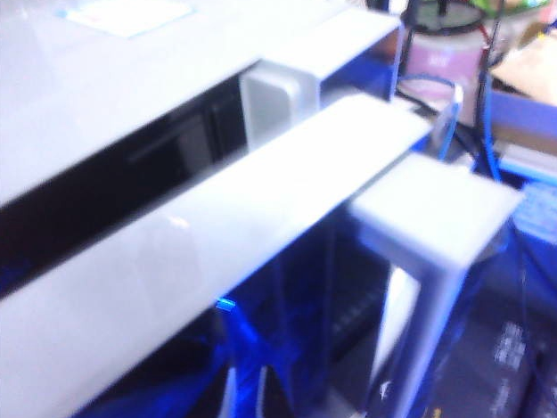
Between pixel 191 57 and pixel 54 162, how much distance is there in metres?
0.071

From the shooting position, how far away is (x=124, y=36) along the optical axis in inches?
7.01

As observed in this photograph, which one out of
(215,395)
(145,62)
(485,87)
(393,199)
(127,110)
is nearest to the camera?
(215,395)

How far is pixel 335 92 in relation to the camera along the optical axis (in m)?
0.157

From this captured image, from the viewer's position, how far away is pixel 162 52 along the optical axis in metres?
0.165

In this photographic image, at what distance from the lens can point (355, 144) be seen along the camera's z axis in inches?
4.83

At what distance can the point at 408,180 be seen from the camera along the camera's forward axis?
0.384ft

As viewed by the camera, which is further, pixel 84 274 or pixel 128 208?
pixel 128 208

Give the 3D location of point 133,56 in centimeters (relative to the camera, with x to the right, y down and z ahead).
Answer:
(-5.8, -6.1, 16.3)

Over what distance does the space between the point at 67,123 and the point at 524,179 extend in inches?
21.98

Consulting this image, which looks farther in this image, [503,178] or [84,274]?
[503,178]

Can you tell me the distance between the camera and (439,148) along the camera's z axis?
18.40 inches

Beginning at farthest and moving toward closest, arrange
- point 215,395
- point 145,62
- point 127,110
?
point 145,62
point 127,110
point 215,395

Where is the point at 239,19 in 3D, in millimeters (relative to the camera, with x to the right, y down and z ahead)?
(-18, -88, 189)

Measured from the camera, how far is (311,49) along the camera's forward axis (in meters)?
0.164

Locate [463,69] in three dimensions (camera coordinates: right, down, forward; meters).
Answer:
(0.280, -0.210, 0.609)

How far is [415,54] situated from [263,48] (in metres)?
0.526

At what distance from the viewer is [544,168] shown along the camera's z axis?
51.0cm

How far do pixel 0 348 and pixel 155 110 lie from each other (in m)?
0.081

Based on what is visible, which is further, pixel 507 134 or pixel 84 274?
pixel 507 134

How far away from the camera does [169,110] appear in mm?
134

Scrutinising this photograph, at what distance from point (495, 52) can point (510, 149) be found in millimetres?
202

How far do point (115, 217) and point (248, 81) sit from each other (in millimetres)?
70
